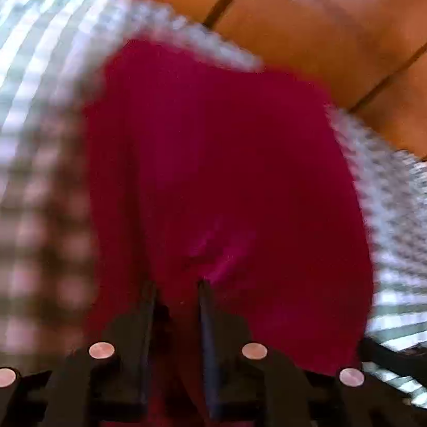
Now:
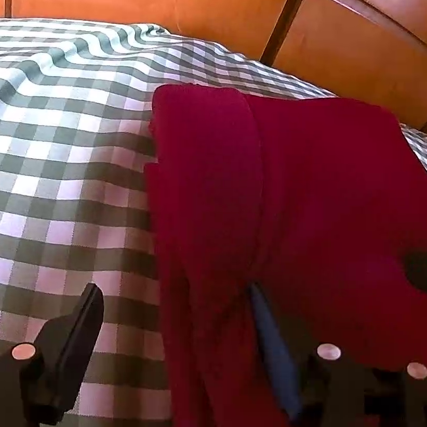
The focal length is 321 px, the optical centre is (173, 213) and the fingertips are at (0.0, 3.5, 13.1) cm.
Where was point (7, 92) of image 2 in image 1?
out of view
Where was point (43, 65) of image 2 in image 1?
[4, 11]
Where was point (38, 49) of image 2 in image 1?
out of view
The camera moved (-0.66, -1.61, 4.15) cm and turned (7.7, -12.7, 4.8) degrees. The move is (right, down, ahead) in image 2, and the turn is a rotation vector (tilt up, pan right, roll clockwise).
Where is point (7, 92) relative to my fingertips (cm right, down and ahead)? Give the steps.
In image 1: out of view, so can't triangulate
Estimated depth ≈ 20.1 cm
Right of the camera ≈ -12.3 cm
Down from the camera ≈ -9.0 cm
Offset = (right, down, depth) - fingertips = (-12.3, -9.0, 20.1) - (0.0, 3.5, 13.1) = (-12.3, -12.5, 7.0) cm
Between the fingers? no
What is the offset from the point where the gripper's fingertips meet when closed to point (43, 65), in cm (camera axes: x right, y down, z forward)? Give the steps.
In image 1: (4, 11)
Lens distortion: too large to triangulate
Estimated depth ≈ 22.6 cm
Right of the camera ≈ -10.6 cm
Down from the camera ≈ -12.1 cm
Offset = (right, down, depth) - fingertips = (-10.6, -12.1, 22.6) - (0.0, 3.5, 13.1) = (-10.6, -15.6, 9.5) cm
Between the fingers? no
